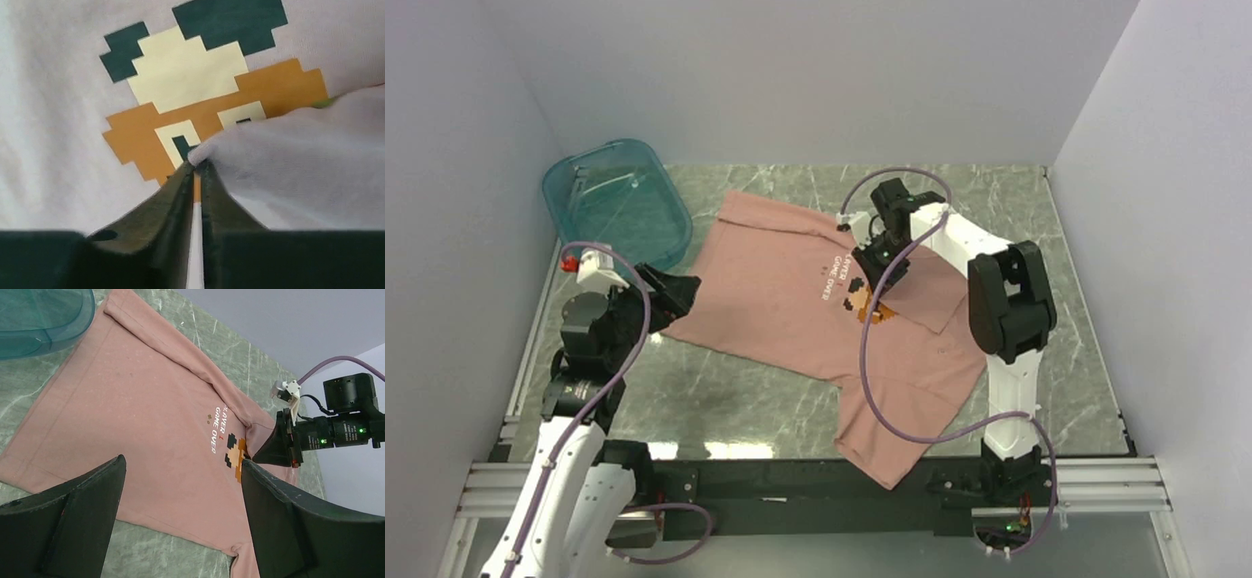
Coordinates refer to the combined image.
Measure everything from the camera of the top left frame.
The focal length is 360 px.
Side of the t-shirt at (22, 46) with respect to the end effector: left or right?
a: right
b: left
-> b: left
